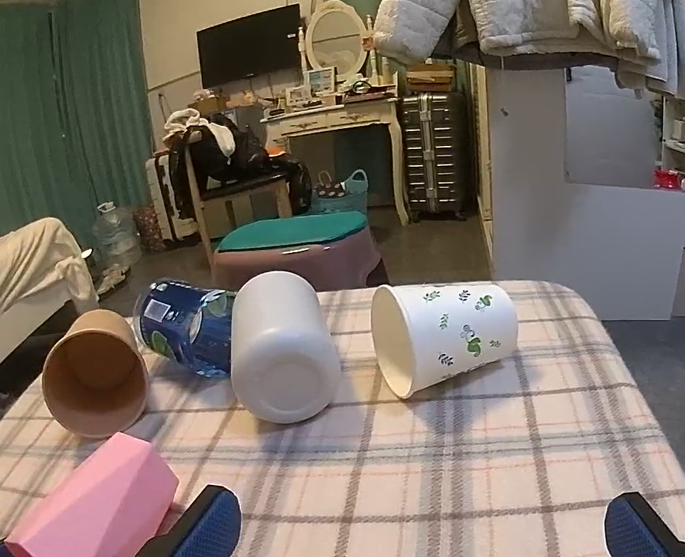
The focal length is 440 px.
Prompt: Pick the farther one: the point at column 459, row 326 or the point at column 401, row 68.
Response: For the point at column 459, row 326 versus the point at column 401, row 68, the deeper object is the point at column 401, row 68.

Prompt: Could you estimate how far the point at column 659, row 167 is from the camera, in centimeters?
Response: The range from the camera to the point at column 659, row 167 is 114.9 centimeters.

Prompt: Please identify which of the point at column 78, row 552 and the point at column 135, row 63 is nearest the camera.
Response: Depth-wise, of the point at column 78, row 552 and the point at column 135, row 63, the nearer is the point at column 78, row 552.

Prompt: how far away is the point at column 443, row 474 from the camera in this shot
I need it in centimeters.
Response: The point at column 443, row 474 lies at roughly 20.8 centimeters from the camera.

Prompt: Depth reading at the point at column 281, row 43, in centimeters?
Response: The range from the camera to the point at column 281, row 43 is 251.8 centimeters.

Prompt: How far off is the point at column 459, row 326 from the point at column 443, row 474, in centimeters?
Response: Measured point to point, the point at column 443, row 474 and the point at column 459, row 326 are 8.8 centimeters apart.

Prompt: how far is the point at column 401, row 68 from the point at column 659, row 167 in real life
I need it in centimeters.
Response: The vector from the point at column 659, row 167 to the point at column 401, row 68 has a length of 162.7 centimeters.

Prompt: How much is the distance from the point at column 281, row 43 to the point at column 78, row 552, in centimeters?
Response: The straight-line distance between the point at column 281, row 43 and the point at column 78, row 552 is 289.4 centimeters.

